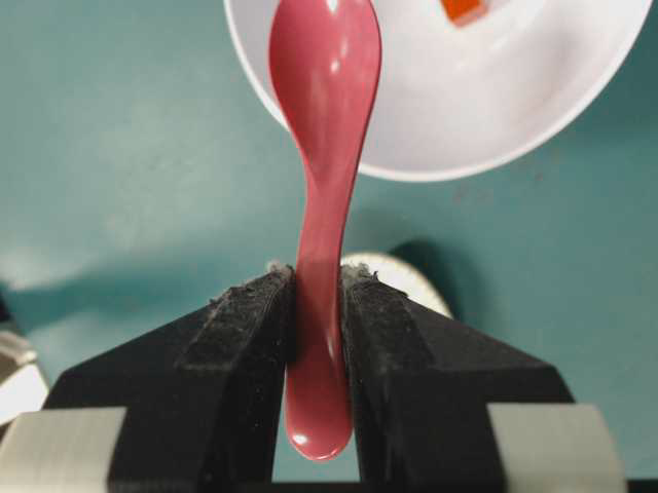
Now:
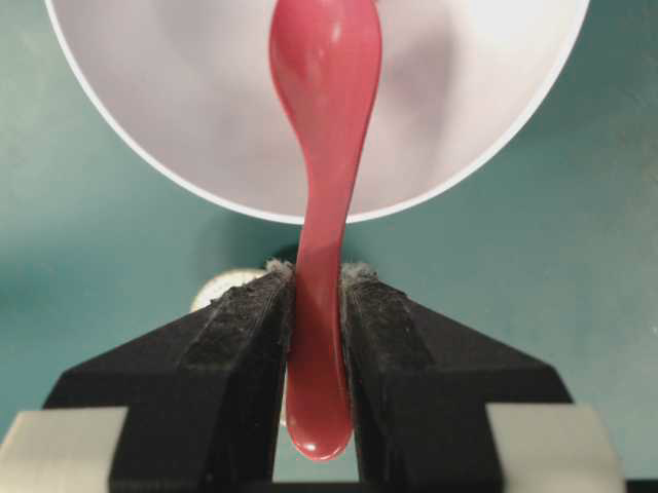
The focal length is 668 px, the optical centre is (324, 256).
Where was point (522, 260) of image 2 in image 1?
[625, 250]
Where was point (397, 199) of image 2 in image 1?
[498, 154]
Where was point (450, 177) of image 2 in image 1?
[545, 130]
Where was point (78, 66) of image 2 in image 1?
[241, 55]
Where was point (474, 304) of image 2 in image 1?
[579, 296]
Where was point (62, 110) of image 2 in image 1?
[219, 125]
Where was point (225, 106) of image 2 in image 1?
hidden
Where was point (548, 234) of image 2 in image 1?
[650, 224]
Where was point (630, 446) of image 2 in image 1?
out of view
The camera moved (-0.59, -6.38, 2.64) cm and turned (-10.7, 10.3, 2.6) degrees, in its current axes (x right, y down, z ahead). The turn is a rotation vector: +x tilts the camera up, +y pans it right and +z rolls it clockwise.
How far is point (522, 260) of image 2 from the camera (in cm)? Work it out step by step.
Same point in image 1: (625, 250)
Lens distortion: small
Corrected for the turn = (625, 250) rotated by (10.7, -10.3, -2.6) degrees = (491, 117)
Parallax in y = 117 - 260 = -143 px
Pixels from centre = 117 - 256 = -139 px
Depth = (focal length * move down - pixels from centre * move ahead) / parallax = (668 * (-6.38) - (-139) * 2.64) / (-143) = (-4261.84 - (-366.96)) / (-143) = -3894.88 / (-143) = 27.2 cm
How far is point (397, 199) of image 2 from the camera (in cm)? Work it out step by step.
Same point in image 1: (498, 154)
Lens distortion: small
Corrected for the turn = (498, 154) rotated by (10.7, -10.3, -2.6) degrees = (371, 21)
Parallax in y = 21 - 199 = -178 px
Pixels from centre = 21 - 256 = -235 px
Depth = (focal length * move down - pixels from centre * move ahead) / parallax = (668 * (-6.38) - (-235) * 2.64) / (-178) = (-4261.84 - (-620.4)) / (-178) = -3641.44 / (-178) = 20.5 cm
